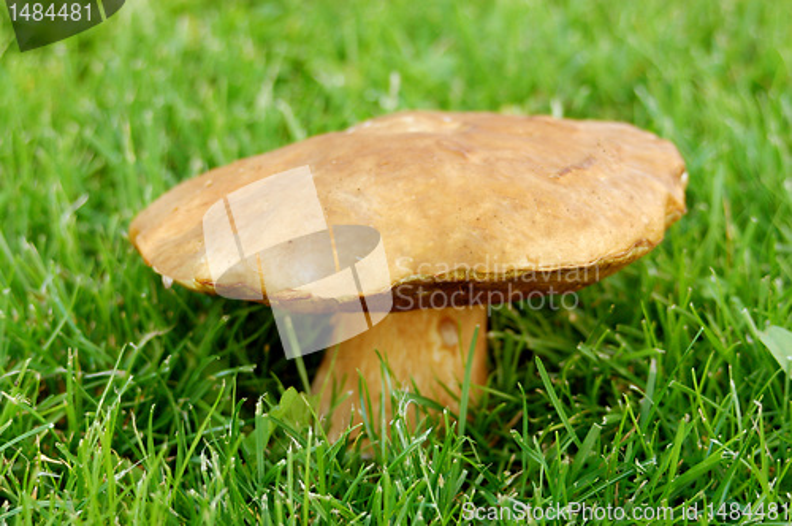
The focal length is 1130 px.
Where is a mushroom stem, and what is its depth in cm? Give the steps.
Pixel: (407, 360)
Opposite edges: (314, 392), (485, 330)
Size in pixels = √((485 − 314)² + (392 − 330)²) = 182 px
Real size ≈ 5.1 cm
Distance = focal length × real size ÷ size in pixels = 1130 × 5.1 ÷ 182 = 31.7 cm
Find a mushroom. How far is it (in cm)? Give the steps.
Pixel: (439, 230)
Opposite edges: (154, 268), (681, 192)
Size in pixels = √((681 − 154)² + (268 − 192)²) = 532 px
Real size ≈ 13.2 cm
Distance = focal length × real size ÷ size in pixels = 1130 × 13.2 ÷ 532 = 28.0 cm
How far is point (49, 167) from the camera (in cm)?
40.1
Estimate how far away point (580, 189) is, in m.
0.28
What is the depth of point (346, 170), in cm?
28.0
